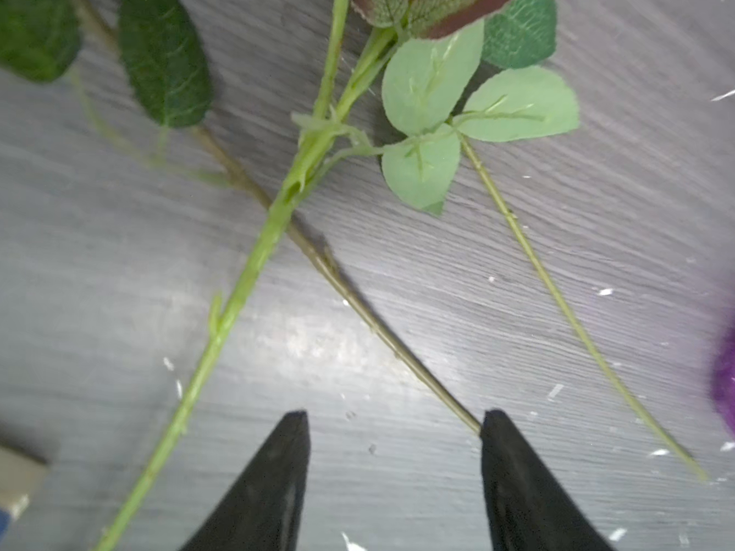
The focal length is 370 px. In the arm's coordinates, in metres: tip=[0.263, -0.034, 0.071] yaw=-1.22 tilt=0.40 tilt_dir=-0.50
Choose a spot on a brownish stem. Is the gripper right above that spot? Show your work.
Brownish stem: at (364, 308)
Spot straight below the gripper: (340, 322)
Error right in the picture ~ 0.011 m
Error up in the picture ~ 0.006 m
Picture right, in the arm's axes = (cos(yaw), sin(yaw)) = (cos(-1.22), sin(-1.22)) = (0.344, -0.939)
Picture up, in the arm's axes = (-sin(yaw), cos(yaw)) = (0.939, 0.344)
Move = error right * picture right + error up * picture up = 0.011 * (0.344, -0.939) + 0.006 * (0.939, 0.344) = (0.009, -0.008) m
Goal = tip + move = (0.263, -0.034) + (0.009, -0.008) = (0.272, -0.042) m
Length of the move = sqrt(0.009**2 + (-0.008)**2) = 0.012 m
Lined up (within 0.02 m)? 0.012 < 0.02, so yes
